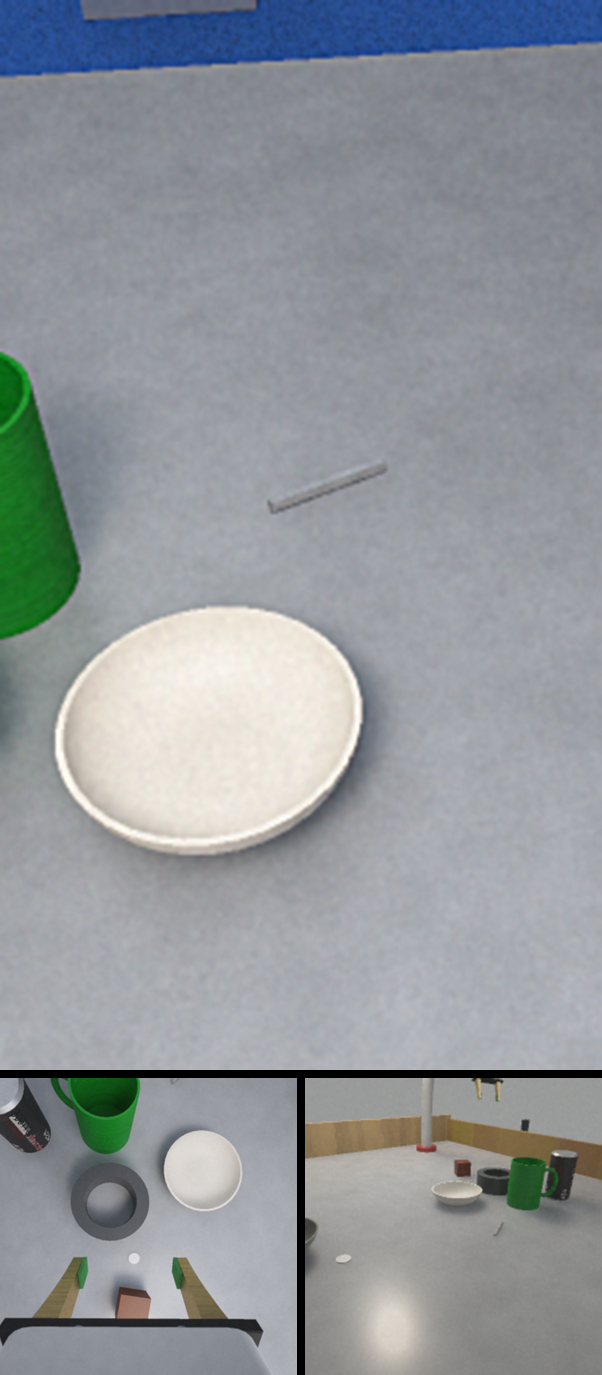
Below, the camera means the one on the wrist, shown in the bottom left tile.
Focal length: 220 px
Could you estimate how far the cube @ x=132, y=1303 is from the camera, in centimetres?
31.5cm
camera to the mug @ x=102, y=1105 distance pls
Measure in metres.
0.353m
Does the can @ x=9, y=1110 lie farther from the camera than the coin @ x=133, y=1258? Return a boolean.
false
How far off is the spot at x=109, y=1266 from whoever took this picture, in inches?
13.9in
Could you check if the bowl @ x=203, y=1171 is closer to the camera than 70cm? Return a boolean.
true
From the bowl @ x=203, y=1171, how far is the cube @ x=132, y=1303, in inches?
9.7in
